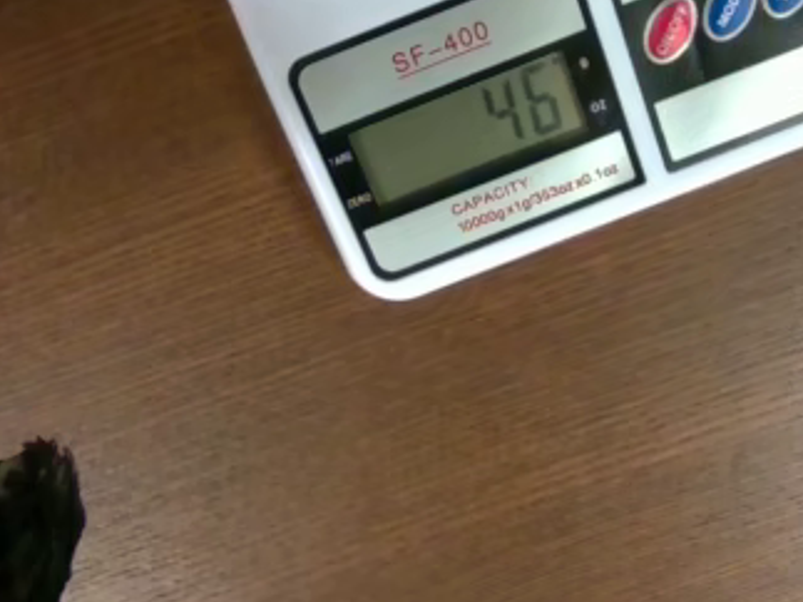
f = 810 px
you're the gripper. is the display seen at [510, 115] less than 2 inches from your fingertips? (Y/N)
N
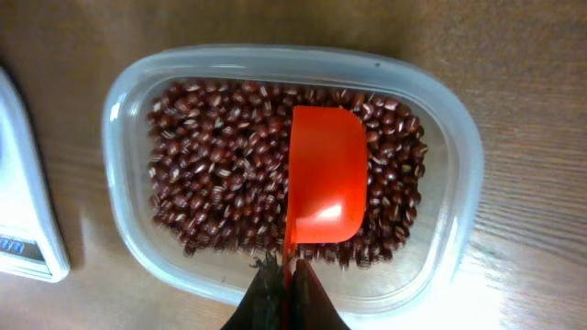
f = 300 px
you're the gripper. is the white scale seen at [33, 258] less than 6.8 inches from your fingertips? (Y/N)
N
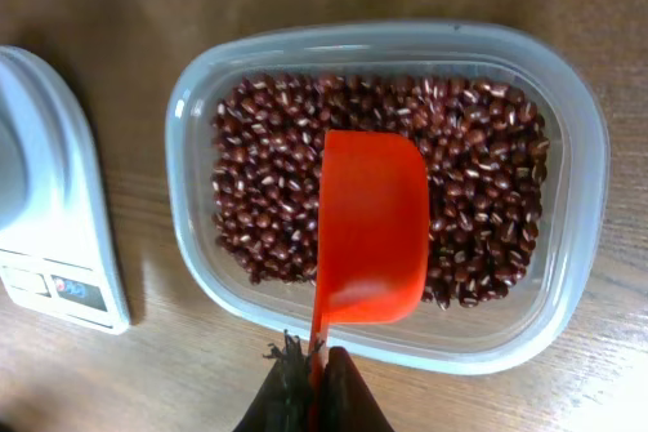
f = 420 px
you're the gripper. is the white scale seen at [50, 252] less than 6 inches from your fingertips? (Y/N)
N
